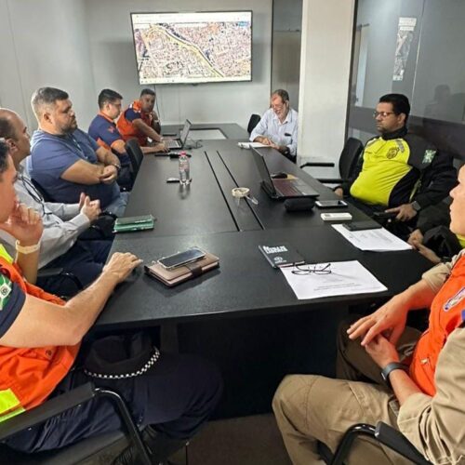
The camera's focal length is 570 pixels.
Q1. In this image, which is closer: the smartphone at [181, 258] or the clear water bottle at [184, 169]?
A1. the smartphone

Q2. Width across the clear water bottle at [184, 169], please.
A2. approximately 0.05 m

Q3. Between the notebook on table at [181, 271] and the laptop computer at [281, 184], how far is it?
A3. approximately 1.04 m

